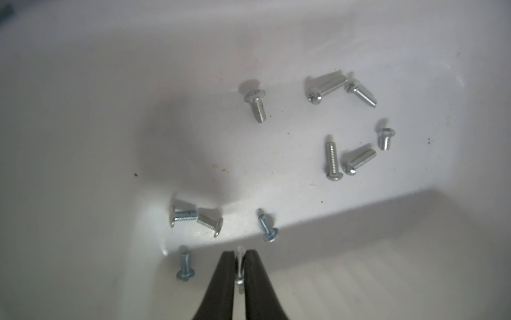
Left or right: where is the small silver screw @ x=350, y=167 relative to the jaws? Right.
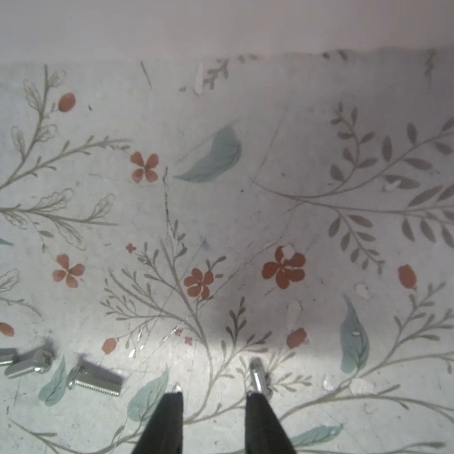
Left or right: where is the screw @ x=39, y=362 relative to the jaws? Left.
